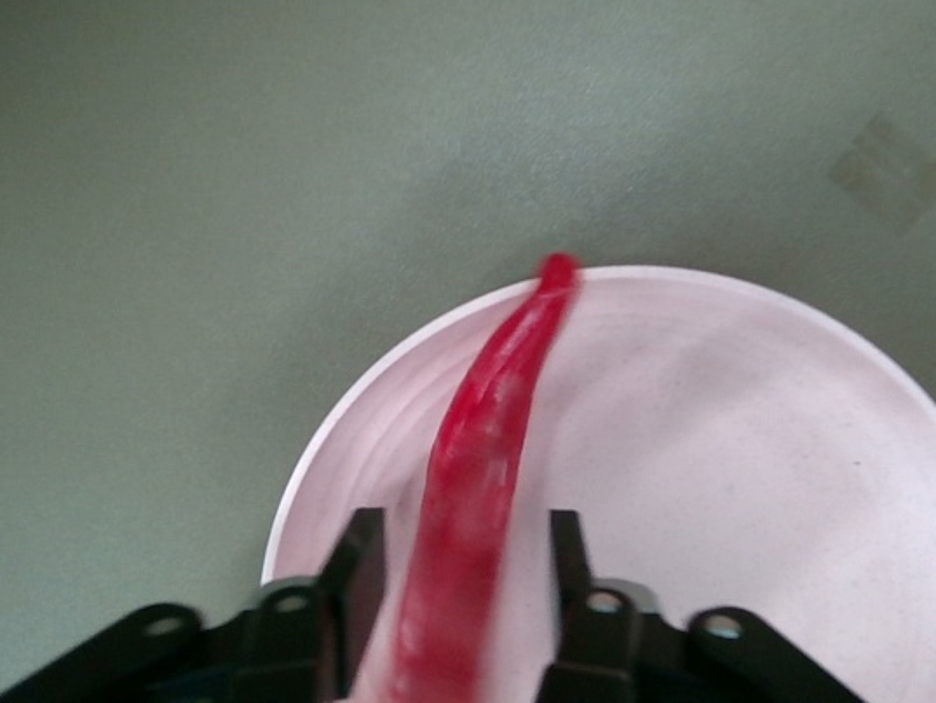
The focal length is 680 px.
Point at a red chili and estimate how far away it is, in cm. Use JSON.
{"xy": [476, 450], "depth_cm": 18.5}
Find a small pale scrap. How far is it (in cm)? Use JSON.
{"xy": [888, 171], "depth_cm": 18.9}
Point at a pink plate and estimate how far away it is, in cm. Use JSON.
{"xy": [748, 457], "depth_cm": 19.1}
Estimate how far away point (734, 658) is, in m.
0.100
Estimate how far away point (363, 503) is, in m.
0.189
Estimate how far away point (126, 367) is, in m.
0.203
